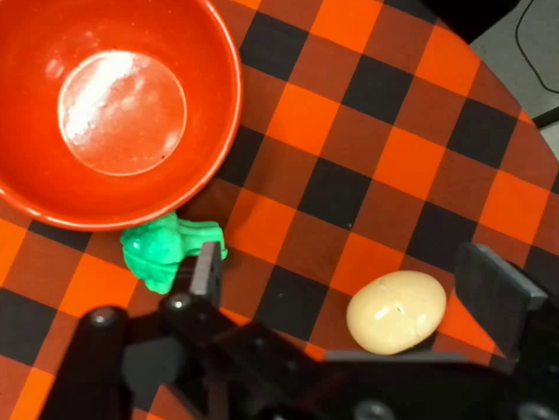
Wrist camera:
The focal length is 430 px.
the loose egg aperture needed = 1.7 inches
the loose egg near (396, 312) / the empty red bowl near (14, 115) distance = 10.4 inches
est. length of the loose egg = 2.5 inches
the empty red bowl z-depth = 10.7 inches
